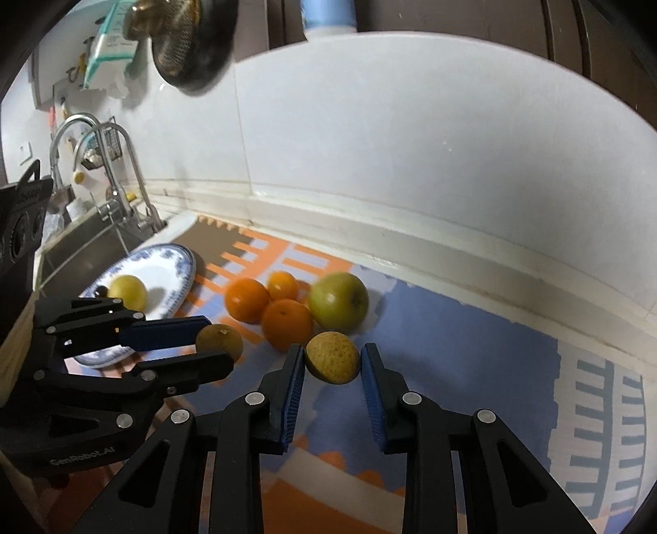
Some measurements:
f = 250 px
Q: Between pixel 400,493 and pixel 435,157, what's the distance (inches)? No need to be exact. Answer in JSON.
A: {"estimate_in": 10}
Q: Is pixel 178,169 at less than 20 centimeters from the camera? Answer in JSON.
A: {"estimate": false}
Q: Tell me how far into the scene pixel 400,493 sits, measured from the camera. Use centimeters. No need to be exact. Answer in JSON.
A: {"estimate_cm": 11}
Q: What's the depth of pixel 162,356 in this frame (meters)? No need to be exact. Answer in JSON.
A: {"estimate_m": 0.19}
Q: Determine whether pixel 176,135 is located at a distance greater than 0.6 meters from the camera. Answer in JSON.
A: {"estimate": false}
